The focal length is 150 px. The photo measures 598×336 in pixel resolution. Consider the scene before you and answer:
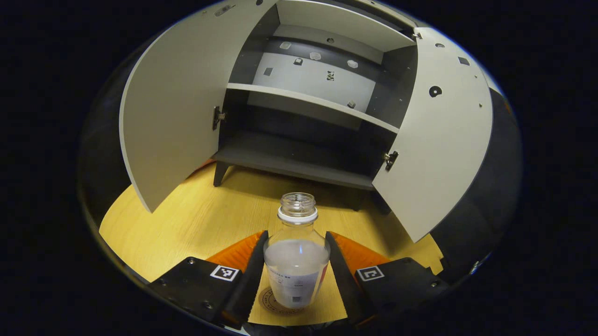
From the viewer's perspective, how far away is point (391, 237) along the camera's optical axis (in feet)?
1.16

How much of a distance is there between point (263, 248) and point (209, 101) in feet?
0.94

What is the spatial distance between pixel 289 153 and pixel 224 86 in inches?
10.68

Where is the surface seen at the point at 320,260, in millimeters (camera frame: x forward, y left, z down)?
(95, -17, 79)

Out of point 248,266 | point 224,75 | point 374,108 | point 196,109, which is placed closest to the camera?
point 248,266

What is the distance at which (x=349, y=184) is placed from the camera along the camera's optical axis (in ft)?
1.18

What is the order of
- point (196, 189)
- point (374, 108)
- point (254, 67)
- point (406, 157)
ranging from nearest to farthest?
point (406, 157), point (196, 189), point (254, 67), point (374, 108)

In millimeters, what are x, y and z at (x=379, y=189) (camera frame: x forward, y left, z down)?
(346, -209, 56)

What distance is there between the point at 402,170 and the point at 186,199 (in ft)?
1.79

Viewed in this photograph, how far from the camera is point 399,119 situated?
13.42 inches

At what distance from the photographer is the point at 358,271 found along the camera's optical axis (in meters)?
0.06

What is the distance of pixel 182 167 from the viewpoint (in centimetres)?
20.1

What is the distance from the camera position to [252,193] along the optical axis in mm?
411

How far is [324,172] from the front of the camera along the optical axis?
0.37 metres

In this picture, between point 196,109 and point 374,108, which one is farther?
point 374,108

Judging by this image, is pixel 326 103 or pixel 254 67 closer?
pixel 326 103

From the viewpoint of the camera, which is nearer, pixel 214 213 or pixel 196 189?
pixel 214 213

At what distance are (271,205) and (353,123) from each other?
0.47 m

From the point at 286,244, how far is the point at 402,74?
600 mm

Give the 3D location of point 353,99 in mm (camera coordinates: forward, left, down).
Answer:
(538, -233, -343)

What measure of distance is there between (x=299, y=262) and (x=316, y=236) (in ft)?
0.09

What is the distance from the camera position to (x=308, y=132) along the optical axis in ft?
1.88

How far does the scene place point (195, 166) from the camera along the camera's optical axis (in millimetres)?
242
